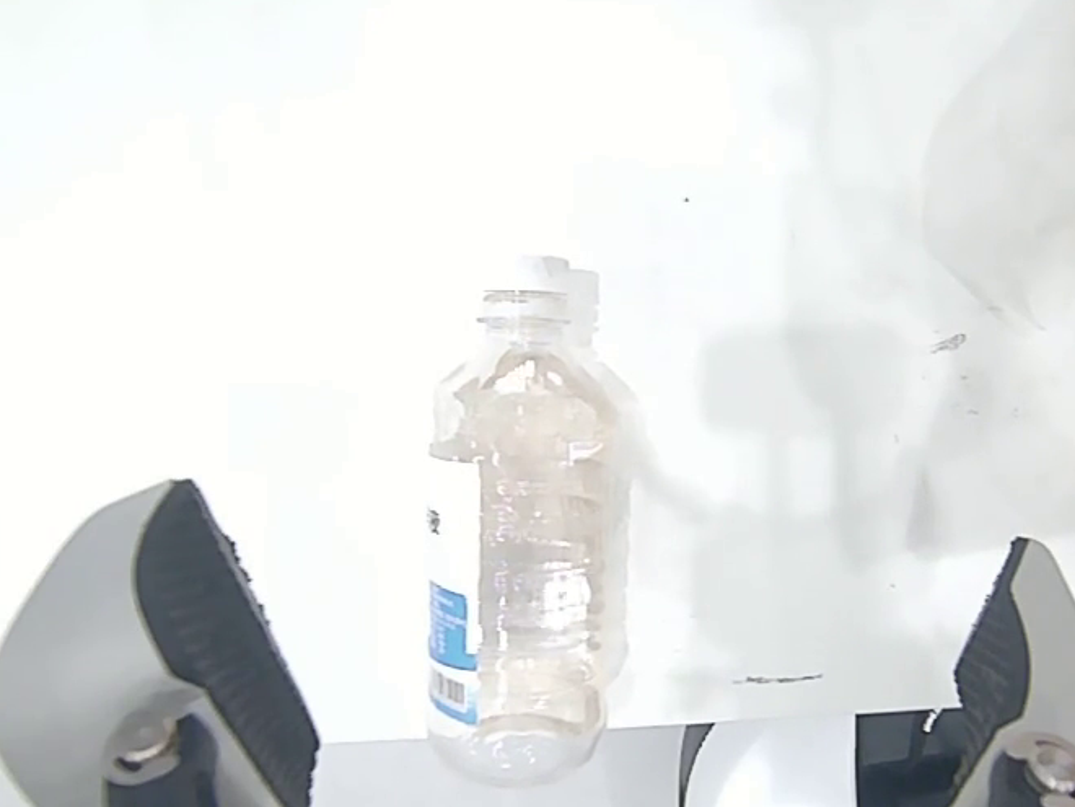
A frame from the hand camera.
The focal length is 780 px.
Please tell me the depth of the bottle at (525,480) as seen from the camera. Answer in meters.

Close to 0.27 meters.

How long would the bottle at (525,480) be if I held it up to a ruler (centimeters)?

Best guess, 19 centimeters.

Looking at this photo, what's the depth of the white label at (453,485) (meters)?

That's 0.26 meters.

